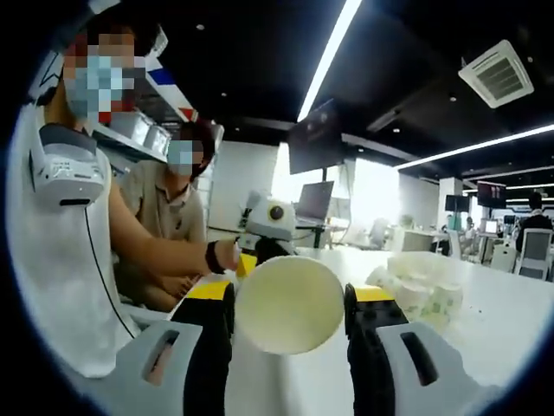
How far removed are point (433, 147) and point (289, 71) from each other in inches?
160.26

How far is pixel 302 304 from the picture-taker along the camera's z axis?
9.6 centimetres

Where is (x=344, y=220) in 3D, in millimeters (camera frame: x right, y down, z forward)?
(1526, 527, 4799)

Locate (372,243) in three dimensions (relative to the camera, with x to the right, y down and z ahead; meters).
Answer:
(1.680, 0.848, 3.293)

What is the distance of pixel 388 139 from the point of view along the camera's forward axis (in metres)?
4.071

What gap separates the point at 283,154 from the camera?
495.9 centimetres

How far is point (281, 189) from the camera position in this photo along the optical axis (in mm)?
4856

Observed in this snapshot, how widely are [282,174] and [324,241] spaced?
2.982 m

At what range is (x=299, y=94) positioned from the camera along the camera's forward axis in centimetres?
289.5

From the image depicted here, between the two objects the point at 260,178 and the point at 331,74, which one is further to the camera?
the point at 260,178

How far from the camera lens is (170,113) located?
1649mm

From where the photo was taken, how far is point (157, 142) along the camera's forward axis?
1410mm

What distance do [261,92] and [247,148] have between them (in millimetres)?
2157

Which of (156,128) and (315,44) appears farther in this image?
(315,44)

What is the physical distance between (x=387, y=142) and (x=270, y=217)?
4.885 meters

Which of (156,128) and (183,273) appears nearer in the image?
(183,273)

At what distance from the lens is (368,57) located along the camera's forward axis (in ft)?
5.698

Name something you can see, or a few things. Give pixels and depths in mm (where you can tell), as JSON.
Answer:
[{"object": "white vest", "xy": [61, 260]}, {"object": "cup", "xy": [290, 303], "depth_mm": 96}, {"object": "table", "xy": [506, 316]}]
